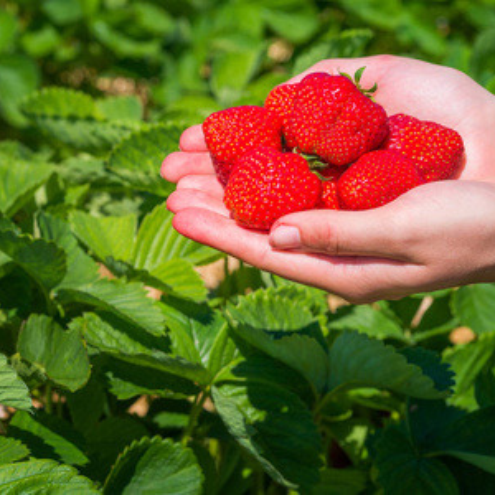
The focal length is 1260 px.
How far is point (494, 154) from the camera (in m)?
0.587
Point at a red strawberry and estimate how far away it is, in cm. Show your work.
Position in the image: (335, 119)
Opposite edges: (294, 104), (383, 136)
Apparent span = √((383 − 294)² + (136 − 104)²) = 95 px
Real span ≈ 4.3 cm
Distance = focal length × real span ÷ apparent span = 1260 × 4.3 ÷ 95 = 57.0 cm
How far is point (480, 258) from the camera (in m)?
0.495
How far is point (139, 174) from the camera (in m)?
0.589
